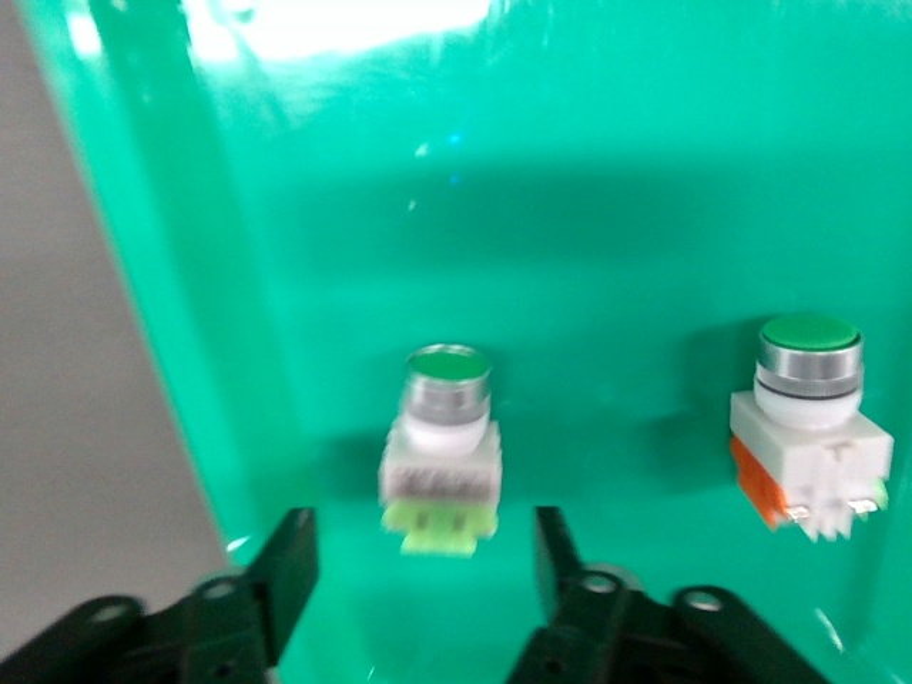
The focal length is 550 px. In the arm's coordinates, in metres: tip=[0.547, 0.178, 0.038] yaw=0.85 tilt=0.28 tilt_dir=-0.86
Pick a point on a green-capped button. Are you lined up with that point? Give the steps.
Green-capped button: pixel (442, 451)
Where the gripper would land: (429, 529)
Gap right in the picture ≈ 0.005 m
Gap up in the picture ≈ 0.024 m
Picture right, in the arm's axes = (cos(yaw), sin(yaw)) = (cos(0.85), sin(0.85)) = (0.660, 0.751)
Picture up, in the arm's axes = (-sin(yaw), cos(yaw)) = (-0.751, 0.660)
Move = gap right * picture right + gap up * picture up = 0.005 * (0.660, 0.751) + 0.024 * (-0.751, 0.660) = (-0.015, 0.020) m
Target = tip + move = (0.547, 0.178) + (-0.015, 0.020) = (0.532, 0.198) m
Length of the move = sqrt((-0.015)^2 + 0.020^2) = 0.025 m
Lined up (within 0.02 m)? 0.025 >= 0.02, so no
